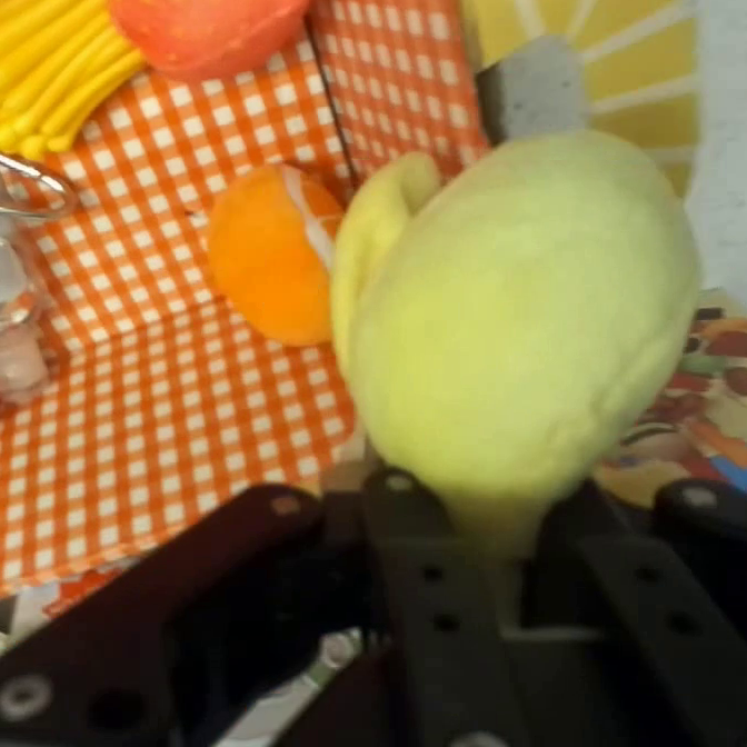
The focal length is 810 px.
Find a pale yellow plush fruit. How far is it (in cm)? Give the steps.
Location: (514, 292)
Edges: (379, 452), (628, 143)
Size in the image = √((628 - 379)² + (452 - 143)²) = 397 px
Actual size ≈ 6.2 cm
Depth = focal length × actual size / size in the image = 810 × 6.2 / 397 = 12.6 cm
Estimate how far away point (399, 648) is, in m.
0.09
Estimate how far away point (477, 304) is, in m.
0.12
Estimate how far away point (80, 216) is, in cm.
28.0
